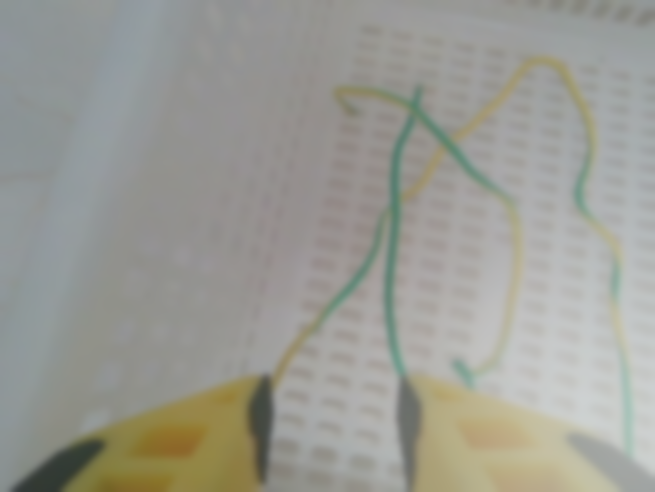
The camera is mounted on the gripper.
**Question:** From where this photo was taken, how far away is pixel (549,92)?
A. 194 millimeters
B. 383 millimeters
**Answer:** A. 194 millimeters

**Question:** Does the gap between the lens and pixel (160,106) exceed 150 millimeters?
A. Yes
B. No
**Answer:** B. No

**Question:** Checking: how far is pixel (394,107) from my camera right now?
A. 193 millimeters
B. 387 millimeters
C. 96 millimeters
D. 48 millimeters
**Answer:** A. 193 millimeters

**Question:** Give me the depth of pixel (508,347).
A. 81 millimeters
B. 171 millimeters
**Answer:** B. 171 millimeters

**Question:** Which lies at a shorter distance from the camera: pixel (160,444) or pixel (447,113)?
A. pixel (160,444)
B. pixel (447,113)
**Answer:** A. pixel (160,444)

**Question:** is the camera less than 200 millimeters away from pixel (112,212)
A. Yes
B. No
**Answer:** A. Yes

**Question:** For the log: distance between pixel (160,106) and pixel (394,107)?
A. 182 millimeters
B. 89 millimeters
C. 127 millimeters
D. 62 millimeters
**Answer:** C. 127 millimeters

